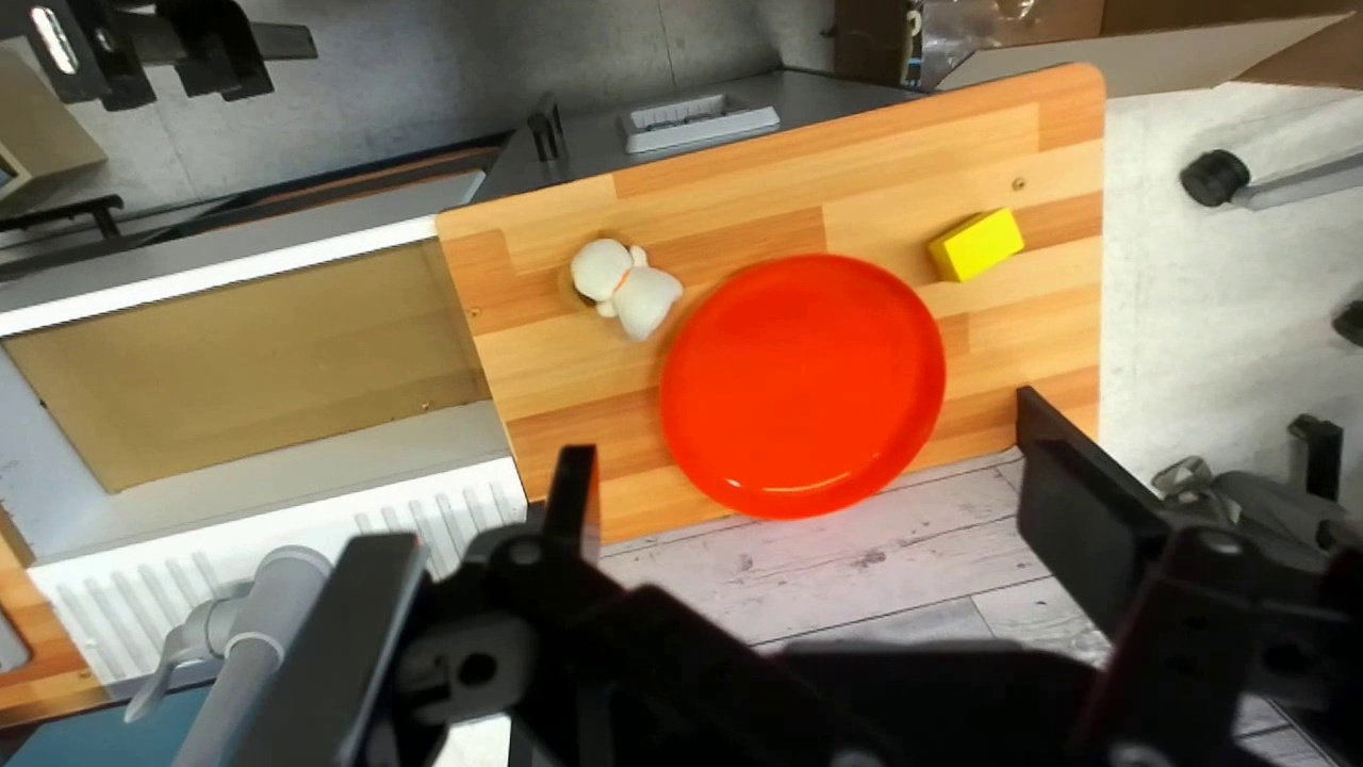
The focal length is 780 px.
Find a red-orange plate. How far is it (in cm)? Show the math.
Pixel: (806, 363)
Edges: (661, 414), (943, 358)
Size in the image = √((943 − 661)² + (414 − 358)²) = 288 px
Real size ≈ 18.0 cm
Depth = focal length × real size / size in the image = 780 × 18.0 / 288 = 48.8 cm
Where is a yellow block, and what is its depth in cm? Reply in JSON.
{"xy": [982, 241], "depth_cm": 44.3}
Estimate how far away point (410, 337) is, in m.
0.563
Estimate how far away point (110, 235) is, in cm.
80.9
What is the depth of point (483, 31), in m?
0.898
